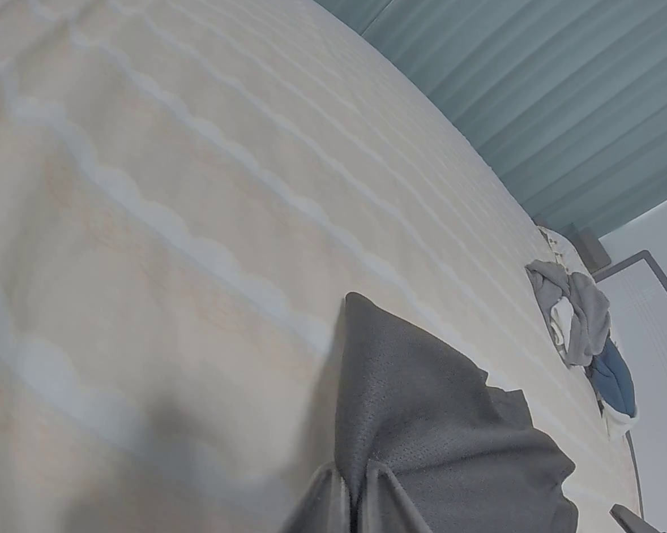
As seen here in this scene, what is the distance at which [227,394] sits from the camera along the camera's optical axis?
0.319ft

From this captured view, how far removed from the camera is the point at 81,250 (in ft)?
0.302

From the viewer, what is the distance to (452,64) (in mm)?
1176

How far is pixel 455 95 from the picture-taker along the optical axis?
1.261 meters

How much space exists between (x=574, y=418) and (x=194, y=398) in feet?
1.773

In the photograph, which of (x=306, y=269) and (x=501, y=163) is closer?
(x=306, y=269)

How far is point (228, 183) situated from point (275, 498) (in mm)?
151

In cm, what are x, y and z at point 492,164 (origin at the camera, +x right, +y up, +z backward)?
(81.2, 55.4, -139.8)

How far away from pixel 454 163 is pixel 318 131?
0.439 metres

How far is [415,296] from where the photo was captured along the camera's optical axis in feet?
0.697

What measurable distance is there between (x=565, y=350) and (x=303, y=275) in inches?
21.33

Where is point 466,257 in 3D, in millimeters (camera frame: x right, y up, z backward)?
(156, 14, -327)

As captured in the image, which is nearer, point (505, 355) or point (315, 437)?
point (315, 437)

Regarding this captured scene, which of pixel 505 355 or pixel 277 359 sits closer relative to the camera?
pixel 277 359

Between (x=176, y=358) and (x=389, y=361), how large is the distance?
0.087m

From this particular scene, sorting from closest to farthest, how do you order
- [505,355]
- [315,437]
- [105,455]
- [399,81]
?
1. [105,455]
2. [315,437]
3. [505,355]
4. [399,81]

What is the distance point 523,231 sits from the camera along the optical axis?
0.804 meters

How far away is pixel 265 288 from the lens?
135 millimetres

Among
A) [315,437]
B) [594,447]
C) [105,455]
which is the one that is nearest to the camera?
[105,455]

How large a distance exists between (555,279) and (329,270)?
57.2 cm

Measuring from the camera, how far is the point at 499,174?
1.416 metres

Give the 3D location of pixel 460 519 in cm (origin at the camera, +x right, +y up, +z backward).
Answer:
(6.7, -13.1, -11.0)

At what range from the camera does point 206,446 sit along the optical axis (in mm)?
81
